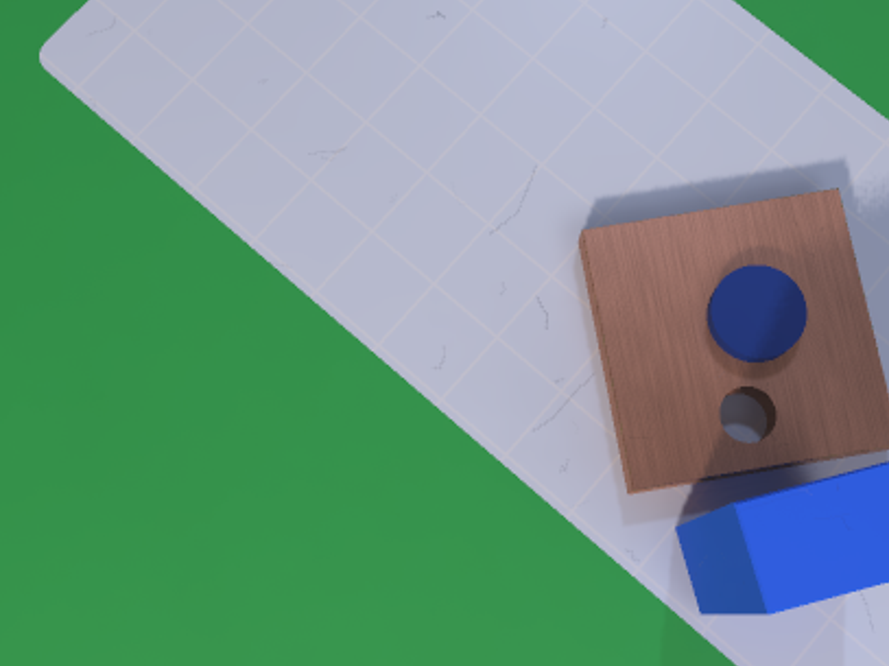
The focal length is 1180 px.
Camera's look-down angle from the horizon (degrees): 76
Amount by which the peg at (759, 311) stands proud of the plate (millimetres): 8
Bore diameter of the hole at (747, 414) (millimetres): 21
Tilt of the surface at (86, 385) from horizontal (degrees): 0
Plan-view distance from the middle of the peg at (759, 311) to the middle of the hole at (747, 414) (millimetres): 37
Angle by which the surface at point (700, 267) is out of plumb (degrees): 90
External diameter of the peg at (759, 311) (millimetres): 35
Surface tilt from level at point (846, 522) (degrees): 0
